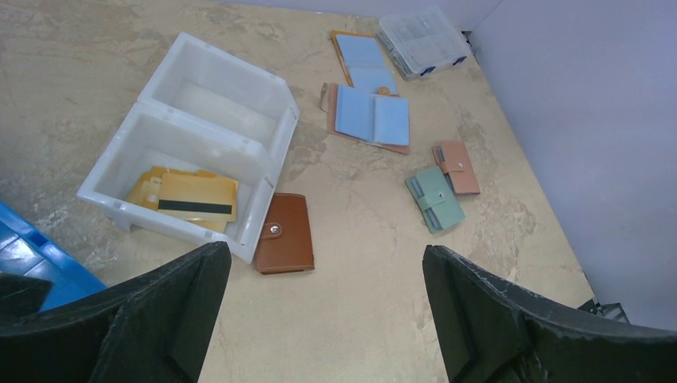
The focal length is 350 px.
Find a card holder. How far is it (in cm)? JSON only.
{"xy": [431, 191], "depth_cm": 58.4}
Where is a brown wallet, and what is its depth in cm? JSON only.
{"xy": [283, 254], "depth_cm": 44.5}
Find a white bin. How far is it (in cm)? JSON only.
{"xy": [222, 113], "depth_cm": 50.0}
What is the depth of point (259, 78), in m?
0.465
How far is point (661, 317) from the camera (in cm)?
66.1
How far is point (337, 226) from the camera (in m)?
0.515
